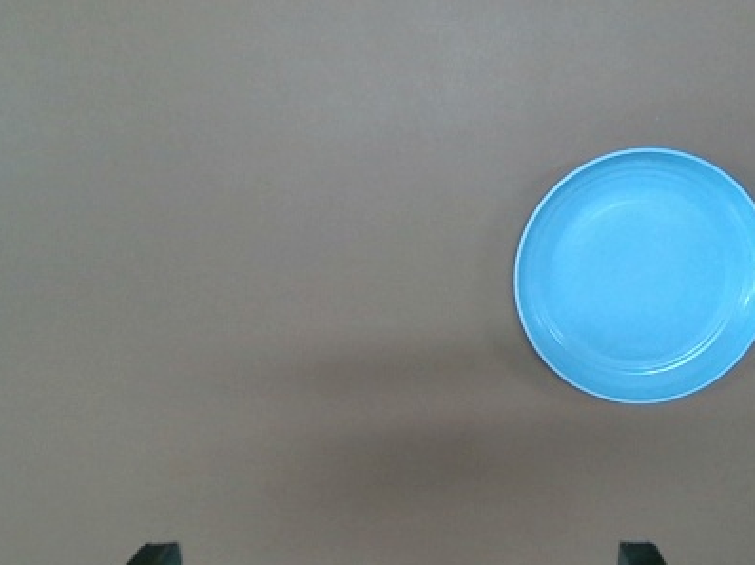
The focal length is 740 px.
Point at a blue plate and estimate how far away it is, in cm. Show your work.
Position in the image: (643, 263)
Edge pixels: (644, 149), (644, 402)
Apparent size = 402 - 149 = 253 px
Real size ≈ 19.7 cm
Depth = focal length · real size / apparent size = 740 · 19.7 / 253 = 57.6 cm
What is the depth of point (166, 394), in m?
0.60
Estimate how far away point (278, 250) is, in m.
0.59
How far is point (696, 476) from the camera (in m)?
0.60
